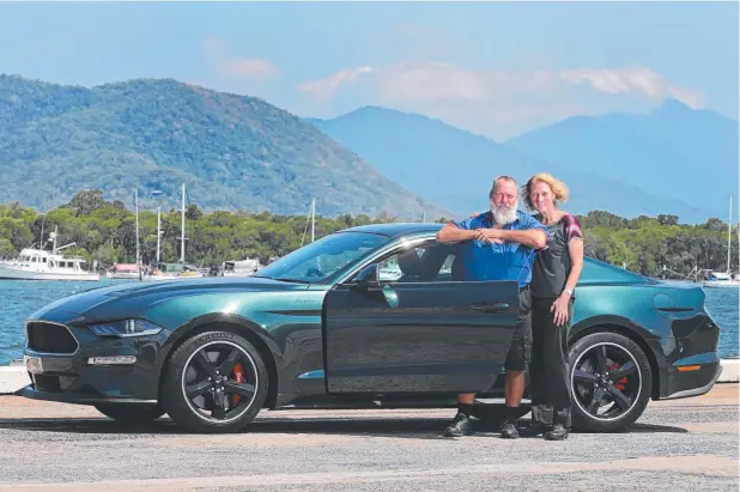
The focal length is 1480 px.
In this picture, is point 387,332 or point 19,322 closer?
point 387,332

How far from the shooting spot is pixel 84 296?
9664 millimetres

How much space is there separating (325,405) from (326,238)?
150 centimetres

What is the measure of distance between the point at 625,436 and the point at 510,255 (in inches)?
57.8

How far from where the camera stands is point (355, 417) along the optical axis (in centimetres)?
1114

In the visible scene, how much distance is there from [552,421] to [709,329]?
67.3 inches

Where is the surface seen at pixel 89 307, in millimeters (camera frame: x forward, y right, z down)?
(9367, -1775, 386)

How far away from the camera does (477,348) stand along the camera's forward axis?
31.2 feet

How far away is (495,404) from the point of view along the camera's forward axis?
10102 mm

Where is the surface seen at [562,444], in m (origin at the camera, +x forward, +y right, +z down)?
(9.34, 1.21, 1.25)

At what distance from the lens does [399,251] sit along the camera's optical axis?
9.87m

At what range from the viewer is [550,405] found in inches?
380

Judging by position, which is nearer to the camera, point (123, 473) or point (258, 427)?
point (123, 473)

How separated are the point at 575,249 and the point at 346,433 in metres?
1.91

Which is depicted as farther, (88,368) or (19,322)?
(19,322)

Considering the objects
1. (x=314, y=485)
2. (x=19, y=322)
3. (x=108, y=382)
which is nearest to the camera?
(x=314, y=485)

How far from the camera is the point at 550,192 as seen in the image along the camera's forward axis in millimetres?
9859

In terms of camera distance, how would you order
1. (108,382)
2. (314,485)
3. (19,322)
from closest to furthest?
(314,485)
(108,382)
(19,322)

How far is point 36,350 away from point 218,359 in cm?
122

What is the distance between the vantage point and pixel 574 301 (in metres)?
9.80

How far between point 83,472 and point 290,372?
222 centimetres

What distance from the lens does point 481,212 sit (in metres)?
9.70

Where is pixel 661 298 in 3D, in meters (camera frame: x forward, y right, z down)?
(10.47, 2.06, 0.37)
